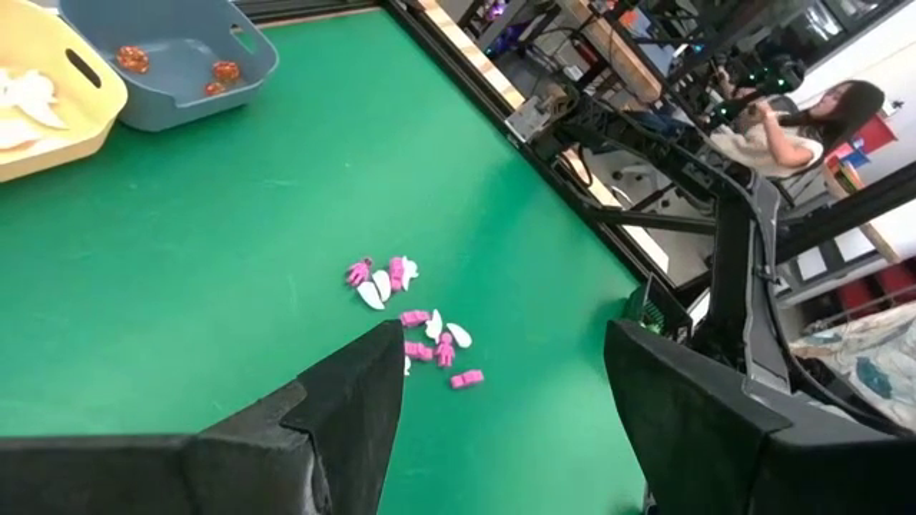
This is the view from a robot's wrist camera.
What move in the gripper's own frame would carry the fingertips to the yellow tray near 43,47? Left by 11.8 inches, up by 3.3 inches and forward by 9.8 inches.
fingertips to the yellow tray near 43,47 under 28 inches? Yes.
